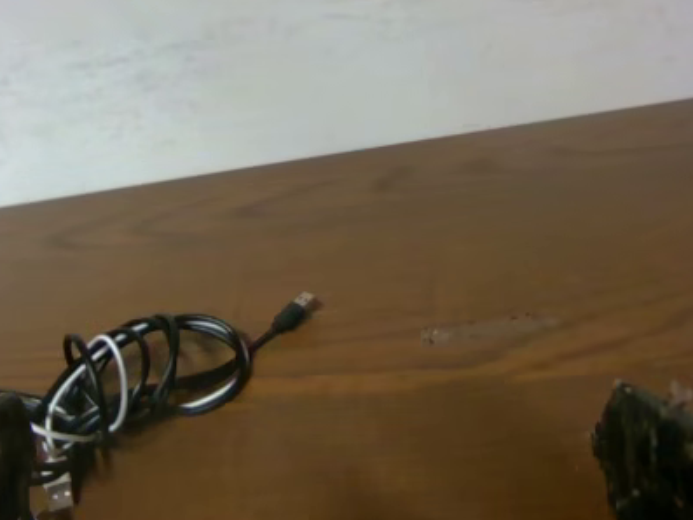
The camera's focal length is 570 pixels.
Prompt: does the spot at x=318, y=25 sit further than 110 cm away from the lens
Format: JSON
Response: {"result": false}

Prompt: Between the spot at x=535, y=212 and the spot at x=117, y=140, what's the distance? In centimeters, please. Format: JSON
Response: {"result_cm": 43.0}

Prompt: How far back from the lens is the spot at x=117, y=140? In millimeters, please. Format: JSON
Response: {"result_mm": 595}

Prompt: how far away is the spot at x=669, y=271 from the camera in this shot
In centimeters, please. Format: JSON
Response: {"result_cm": 37.7}

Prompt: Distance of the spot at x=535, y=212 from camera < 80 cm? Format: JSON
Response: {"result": true}

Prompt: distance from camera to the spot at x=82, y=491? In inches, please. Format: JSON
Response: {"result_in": 11.7}

